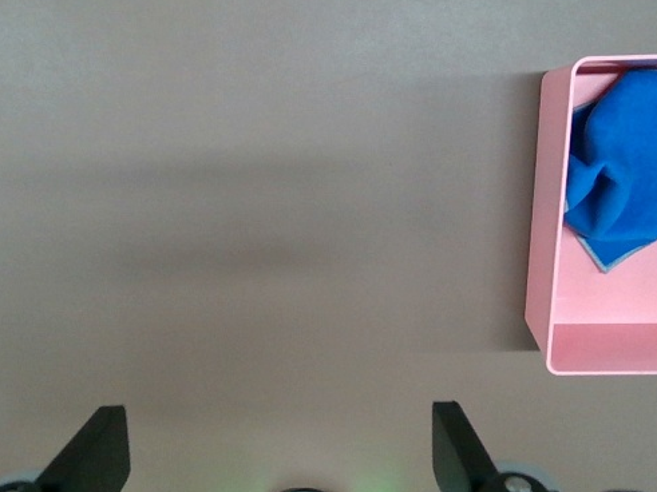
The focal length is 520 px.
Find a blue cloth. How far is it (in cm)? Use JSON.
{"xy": [624, 181], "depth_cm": 52.0}
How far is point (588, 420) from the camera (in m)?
0.67
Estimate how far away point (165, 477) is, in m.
0.74
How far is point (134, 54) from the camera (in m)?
0.59
